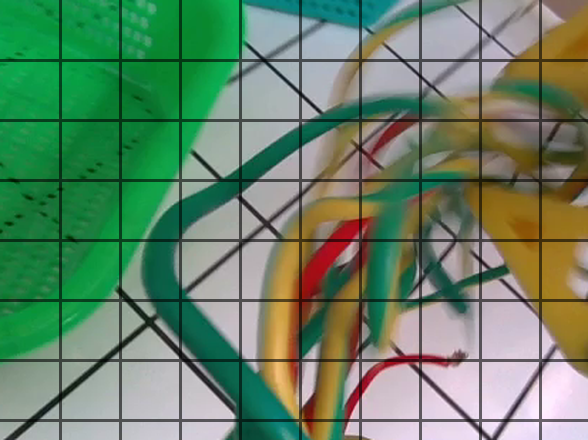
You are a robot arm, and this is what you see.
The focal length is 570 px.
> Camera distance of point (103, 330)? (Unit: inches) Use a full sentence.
Relative to the camera, point (103, 330) sits at a depth of 12.5 inches.
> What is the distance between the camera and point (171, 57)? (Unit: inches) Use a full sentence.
The camera sees point (171, 57) at a depth of 14.6 inches.
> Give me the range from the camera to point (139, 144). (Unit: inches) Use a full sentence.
The image puts point (139, 144) at a depth of 14.8 inches.
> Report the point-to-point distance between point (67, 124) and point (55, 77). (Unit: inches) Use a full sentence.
The distance from point (67, 124) to point (55, 77) is 1.5 inches.
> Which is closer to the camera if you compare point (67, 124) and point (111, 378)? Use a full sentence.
For point (67, 124) versus point (111, 378), closer to the camera is point (111, 378).
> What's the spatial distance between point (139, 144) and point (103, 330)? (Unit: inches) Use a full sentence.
The straight-line distance between point (139, 144) and point (103, 330) is 4.9 inches.
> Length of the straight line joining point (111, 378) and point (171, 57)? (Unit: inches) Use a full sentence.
A string stretched from point (111, 378) to point (171, 57) would measure 8.0 inches.
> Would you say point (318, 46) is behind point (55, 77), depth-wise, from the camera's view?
Yes
